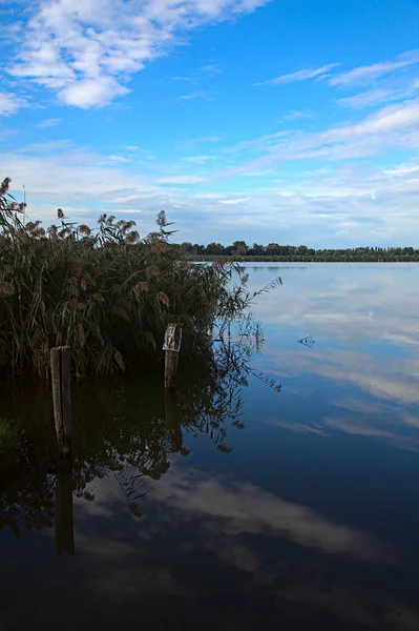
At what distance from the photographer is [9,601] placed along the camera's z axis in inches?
145

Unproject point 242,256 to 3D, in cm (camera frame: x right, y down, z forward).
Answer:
(97, -177, 1566)

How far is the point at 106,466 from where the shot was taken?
6.13 m

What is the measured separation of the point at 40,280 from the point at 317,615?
675cm

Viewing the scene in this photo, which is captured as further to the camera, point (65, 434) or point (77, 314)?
point (77, 314)

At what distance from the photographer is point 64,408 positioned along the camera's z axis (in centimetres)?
590

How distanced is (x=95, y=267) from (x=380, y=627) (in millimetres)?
7692

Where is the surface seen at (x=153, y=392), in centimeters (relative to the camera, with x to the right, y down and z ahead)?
(-97, 135, 917)

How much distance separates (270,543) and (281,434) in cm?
273

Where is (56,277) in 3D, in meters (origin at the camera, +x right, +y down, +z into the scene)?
(-2.72, -0.68, 9.31)

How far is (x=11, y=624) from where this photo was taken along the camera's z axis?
3.47 m

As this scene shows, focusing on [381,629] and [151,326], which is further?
[151,326]

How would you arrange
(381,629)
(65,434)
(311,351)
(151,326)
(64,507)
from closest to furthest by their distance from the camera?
(381,629) → (64,507) → (65,434) → (151,326) → (311,351)

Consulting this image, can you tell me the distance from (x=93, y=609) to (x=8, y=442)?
8.13 ft

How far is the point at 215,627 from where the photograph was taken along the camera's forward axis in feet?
11.3

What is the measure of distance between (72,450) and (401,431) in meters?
4.34

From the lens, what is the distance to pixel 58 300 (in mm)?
9188

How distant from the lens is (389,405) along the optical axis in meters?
8.40

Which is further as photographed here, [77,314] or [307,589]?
[77,314]

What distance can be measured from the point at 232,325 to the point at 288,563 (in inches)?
548

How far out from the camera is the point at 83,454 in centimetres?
642

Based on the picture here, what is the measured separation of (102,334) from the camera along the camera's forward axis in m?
9.63

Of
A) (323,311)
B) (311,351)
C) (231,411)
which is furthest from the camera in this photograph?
(323,311)
